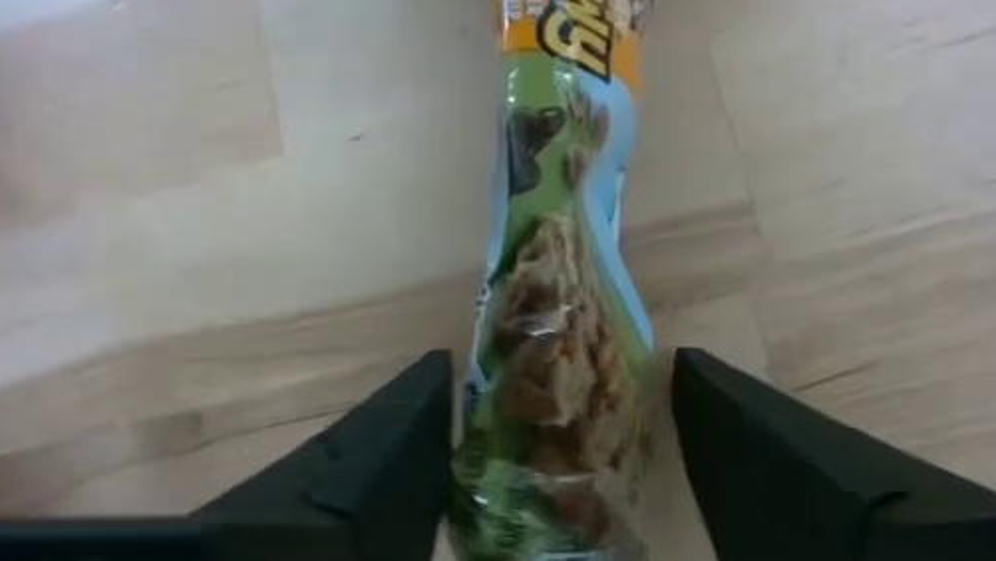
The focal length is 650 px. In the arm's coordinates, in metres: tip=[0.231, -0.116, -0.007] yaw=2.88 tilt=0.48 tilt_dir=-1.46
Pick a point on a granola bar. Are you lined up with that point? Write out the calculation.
Granola bar: at (555, 259)
Spot straight below the gripper: (581, 388)
Gap right in the image ≈ -0.001 m
Gap up in the image ≈ 0.019 m
Image right, in the arm's axes = (cos(yaw), sin(yaw)) = (cos(2.88), sin(2.88)) = (-0.966, 0.259)
Image up, in the arm's axes = (-sin(yaw), cos(yaw)) = (-0.259, -0.966)
Move = gap right × image right + gap up × image up = -0.001 × (-0.966, 0.259) + 0.019 × (-0.259, -0.966) = (-0.004, -0.019) m
Goal = tip + move = (0.231, -0.116) + (-0.004, -0.019) = (0.227, -0.135) m
Distance to move = √((-0.004)² + (-0.019)²) = 0.019 m
Lined up (within 0.02 m)? 0.019 < 0.02, so yes
